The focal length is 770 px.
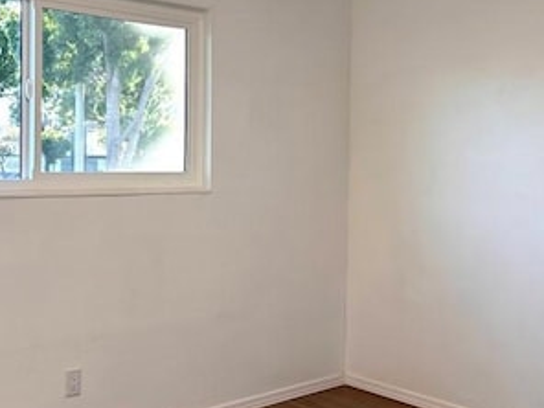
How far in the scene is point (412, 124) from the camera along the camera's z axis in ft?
14.0

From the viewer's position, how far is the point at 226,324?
157 inches

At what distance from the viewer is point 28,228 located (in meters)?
3.20

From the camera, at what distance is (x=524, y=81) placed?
380 cm

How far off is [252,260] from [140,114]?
3.24ft

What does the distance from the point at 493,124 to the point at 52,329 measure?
7.70 ft

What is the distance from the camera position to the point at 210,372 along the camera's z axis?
393 centimetres

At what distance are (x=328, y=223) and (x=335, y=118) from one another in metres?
0.61

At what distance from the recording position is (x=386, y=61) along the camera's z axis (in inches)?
172

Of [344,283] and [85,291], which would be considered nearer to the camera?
[85,291]

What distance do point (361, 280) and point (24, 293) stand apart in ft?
6.80

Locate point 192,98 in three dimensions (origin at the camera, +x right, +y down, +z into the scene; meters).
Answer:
(-0.41, -0.54, 3.87)

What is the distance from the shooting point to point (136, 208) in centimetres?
358

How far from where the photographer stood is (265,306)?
13.7 feet

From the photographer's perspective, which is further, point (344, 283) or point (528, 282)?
point (344, 283)

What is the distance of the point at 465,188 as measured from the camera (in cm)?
405

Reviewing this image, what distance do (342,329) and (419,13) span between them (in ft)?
6.15

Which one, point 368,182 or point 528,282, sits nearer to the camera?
point 528,282

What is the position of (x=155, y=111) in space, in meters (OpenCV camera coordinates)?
(-0.58, -0.46, 3.75)

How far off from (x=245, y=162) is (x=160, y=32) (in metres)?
0.81

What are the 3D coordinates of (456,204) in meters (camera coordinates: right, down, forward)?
(0.96, 0.00, 4.09)
